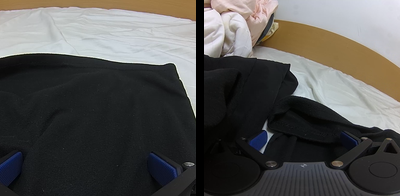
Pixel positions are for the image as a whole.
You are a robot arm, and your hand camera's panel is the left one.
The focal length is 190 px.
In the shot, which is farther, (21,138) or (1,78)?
(1,78)

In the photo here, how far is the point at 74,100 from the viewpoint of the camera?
0.583 ft

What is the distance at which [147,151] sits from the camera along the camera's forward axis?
132 mm

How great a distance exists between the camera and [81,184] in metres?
0.11

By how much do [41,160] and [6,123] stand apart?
2.08 inches

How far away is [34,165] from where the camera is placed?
0.389 ft

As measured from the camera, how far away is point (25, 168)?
0.12 metres

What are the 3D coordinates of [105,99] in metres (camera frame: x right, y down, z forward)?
(0.007, 0.002, 0.182)

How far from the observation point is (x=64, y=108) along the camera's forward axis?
16.8 cm

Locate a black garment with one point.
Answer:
(77, 108)

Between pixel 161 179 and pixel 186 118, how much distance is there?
0.288 ft

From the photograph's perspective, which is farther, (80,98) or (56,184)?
(80,98)

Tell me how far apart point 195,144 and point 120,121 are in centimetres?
6.6

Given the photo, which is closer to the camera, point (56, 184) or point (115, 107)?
point (56, 184)

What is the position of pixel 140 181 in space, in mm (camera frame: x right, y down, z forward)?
(28, 52, 111)

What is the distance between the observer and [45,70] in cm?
21.7

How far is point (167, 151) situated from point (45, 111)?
0.343 feet

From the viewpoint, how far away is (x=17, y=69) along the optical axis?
0.684 feet
